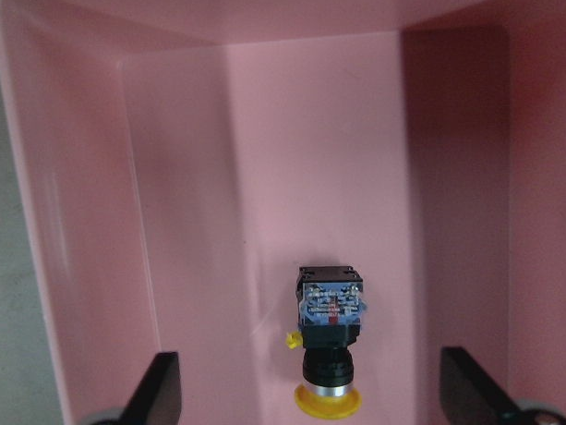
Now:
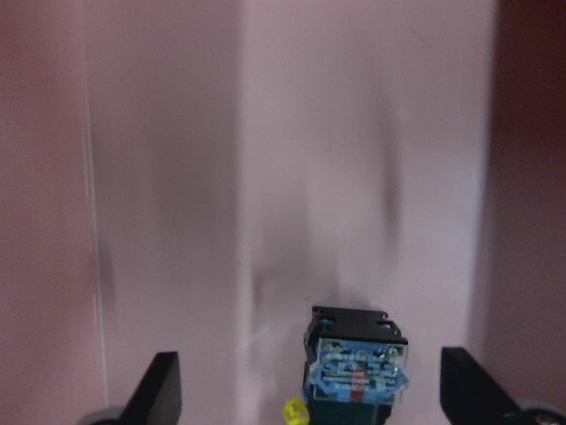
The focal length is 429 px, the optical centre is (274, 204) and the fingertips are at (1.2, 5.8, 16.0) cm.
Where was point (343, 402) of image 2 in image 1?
[324, 325]
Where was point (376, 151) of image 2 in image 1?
[330, 155]
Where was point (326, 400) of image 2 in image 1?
[312, 325]
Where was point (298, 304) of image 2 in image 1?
[290, 267]
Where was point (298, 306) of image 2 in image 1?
[290, 268]
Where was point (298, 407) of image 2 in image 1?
[295, 336]
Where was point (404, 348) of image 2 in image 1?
[361, 284]
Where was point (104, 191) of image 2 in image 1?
[147, 201]
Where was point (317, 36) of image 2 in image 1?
[280, 83]
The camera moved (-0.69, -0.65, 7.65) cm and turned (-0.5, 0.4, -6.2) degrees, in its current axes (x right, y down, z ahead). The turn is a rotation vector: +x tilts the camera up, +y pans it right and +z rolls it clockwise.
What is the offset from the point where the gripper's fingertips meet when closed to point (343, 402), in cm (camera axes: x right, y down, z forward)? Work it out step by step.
Match in image 1: (324, 325)
Lens distortion: small
With the camera's turn undone = (324, 325) rotated by (0.5, -0.4, 6.2) degrees = (308, 325)
Disparity in y = 325 − 402 = -77 px
Pixels from centre = 325 − 204 = 121 px
Depth = (focal length × move down − pixels from centre × move ahead) ÷ disparity = (429 × (-0.65) − 121 × 7.65) ÷ (-77) = (-278.85 − 925.65) ÷ (-77) = -1204.5 ÷ (-77) = 15.6 cm
Right of the camera = (x − centre x) × depth ÷ focal length = (343 − 274) × 15.6 ÷ 429 = 2.5 cm
Down from the camera = (y − centre y) × depth ÷ focal length = (402 − 204) × 15.6 ÷ 429 = 7.2 cm
Offset = (right, down, depth) − fingertips = (2.5, 7.2, 15.6) − (1.2, 5.8, 16.0) = (1.3, 1.4, -0.4) cm
If I closed now, would that point be between the fingertips? maybe
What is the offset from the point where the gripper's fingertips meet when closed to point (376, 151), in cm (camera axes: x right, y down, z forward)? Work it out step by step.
Match in image 1: (330, 155)
Lens distortion: small
With the camera's turn undone = (330, 155) rotated by (0.5, -0.4, 6.2) degrees = (332, 157)
Disparity in x = 332 − 376 = -44 px
Pixels from centre = 332 − 274 = 58 px
Depth = (focal length × move right − pixels from centre × move ahead) ÷ disparity = (429 × (-0.69) − 58 × 7.65) ÷ (-44) = (-296.01 − 443.7) ÷ (-44) = -739.71 ÷ (-44) = 16.8 cm
Right of the camera = (x − centre x) × depth ÷ focal length = (376 − 274) × 16.8 ÷ 429 = 4.0 cm
Down from the camera = (y − centre y) × depth ÷ focal length = (151 − 204) × 16.8 ÷ 429 = -2.1 cm
Offset = (right, down, depth) − fingertips = (4.0, -2.1, 16.8) − (1.2, 5.8, 16.0) = (2.8, -7.9, 0.8) cm
If I closed now, would that point be between the fingertips? no
